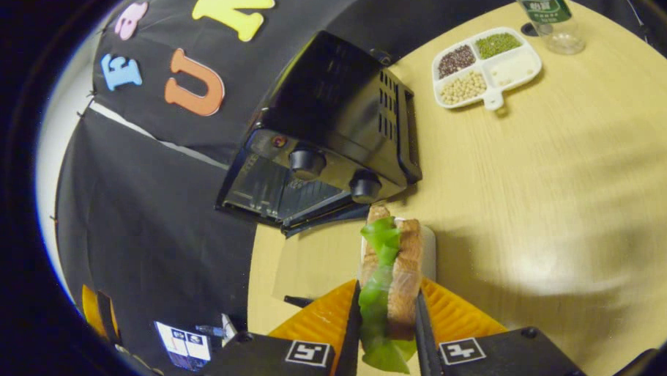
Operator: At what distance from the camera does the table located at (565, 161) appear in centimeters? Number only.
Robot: 12.3
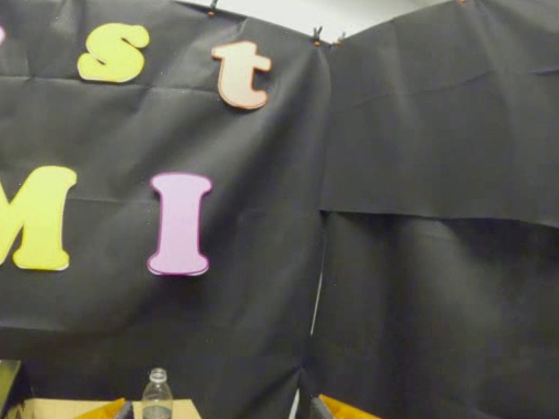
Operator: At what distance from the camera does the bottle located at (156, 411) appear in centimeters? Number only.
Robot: 51.3
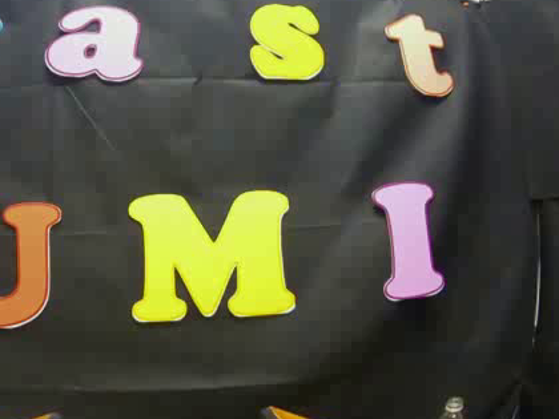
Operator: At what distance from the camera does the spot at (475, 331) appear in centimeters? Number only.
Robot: 102.4
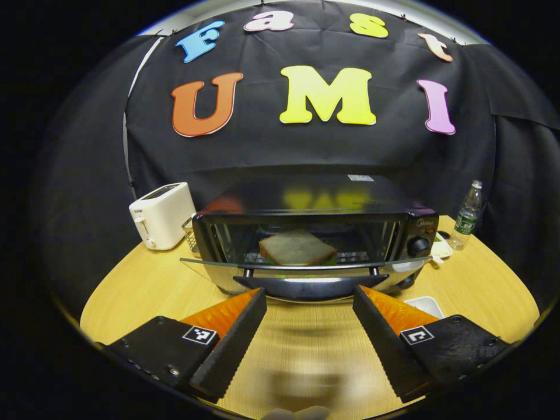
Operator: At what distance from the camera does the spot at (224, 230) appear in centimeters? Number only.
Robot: 28.0
